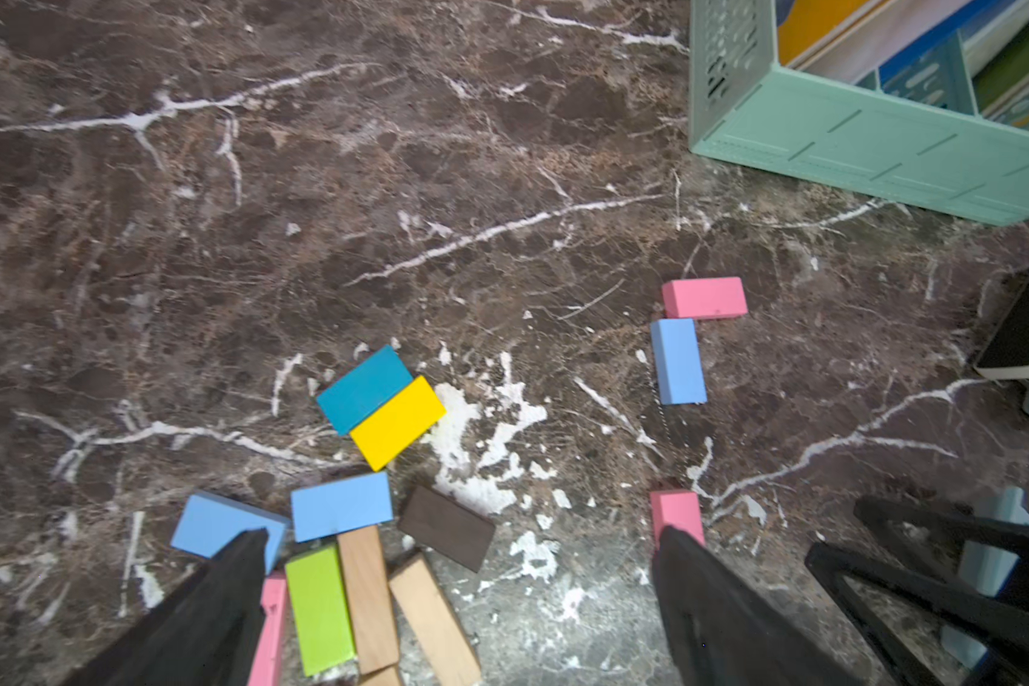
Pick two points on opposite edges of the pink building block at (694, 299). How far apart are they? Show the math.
Real span ~ 6.6 cm
Edge pixels: (664, 301), (744, 296)
Apparent span = sqrt((744 - 664)**2 + (301 - 296)**2) = 80 px
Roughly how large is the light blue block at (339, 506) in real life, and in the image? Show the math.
Real span ~ 6.1 cm
Edge pixels: (293, 517), (390, 495)
Apparent span = sqrt((390 - 293)**2 + (517 - 495)**2) = 99 px
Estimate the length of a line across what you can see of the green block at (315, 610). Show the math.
Real span ~ 3.2 cm
Edge pixels: (293, 614), (347, 605)
Apparent span = sqrt((347 - 293)**2 + (614 - 605)**2) = 55 px
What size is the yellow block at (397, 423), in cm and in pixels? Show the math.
Real span ~ 5.9 cm
Edge pixels: (362, 452), (435, 394)
Apparent span = sqrt((435 - 362)**2 + (452 - 394)**2) = 93 px
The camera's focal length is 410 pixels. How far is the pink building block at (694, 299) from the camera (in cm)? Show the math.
Depth = focal length * real span / apparent span = 410 * 6.6 / 80 = 33.8 cm
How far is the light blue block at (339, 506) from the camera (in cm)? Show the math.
Depth = focal length * real span / apparent span = 410 * 6.1 / 99 = 25.3 cm
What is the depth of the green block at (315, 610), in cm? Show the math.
Depth = focal length * real span / apparent span = 410 * 3.2 / 55 = 23.9 cm
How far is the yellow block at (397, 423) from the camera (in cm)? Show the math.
Depth = focal length * real span / apparent span = 410 * 5.9 / 93 = 26.0 cm
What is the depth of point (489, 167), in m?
0.34
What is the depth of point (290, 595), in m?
0.26
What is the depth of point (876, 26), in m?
0.27
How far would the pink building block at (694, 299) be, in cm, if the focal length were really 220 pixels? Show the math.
Depth = focal length * real span / apparent span = 220 * 6.6 / 80 = 18.1 cm
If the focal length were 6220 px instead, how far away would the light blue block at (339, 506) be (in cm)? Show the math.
Depth = focal length * real span / apparent span = 6220 * 6.1 / 99 = 383.3 cm
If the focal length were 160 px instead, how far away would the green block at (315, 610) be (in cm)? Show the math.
Depth = focal length * real span / apparent span = 160 * 3.2 / 55 = 9.3 cm
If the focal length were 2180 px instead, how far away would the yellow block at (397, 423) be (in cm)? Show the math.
Depth = focal length * real span / apparent span = 2180 * 5.9 / 93 = 138.3 cm
